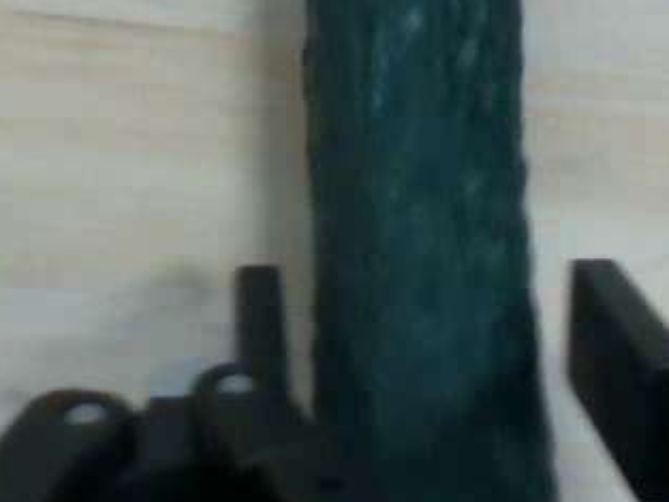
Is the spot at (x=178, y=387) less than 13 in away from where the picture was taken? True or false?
true
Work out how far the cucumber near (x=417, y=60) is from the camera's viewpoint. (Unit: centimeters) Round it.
19 cm
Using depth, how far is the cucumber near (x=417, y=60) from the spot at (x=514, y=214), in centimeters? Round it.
3 cm
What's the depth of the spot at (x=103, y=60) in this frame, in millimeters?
225 mm
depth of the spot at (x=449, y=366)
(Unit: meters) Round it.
0.19 m
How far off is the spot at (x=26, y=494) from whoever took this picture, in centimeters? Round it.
12 cm
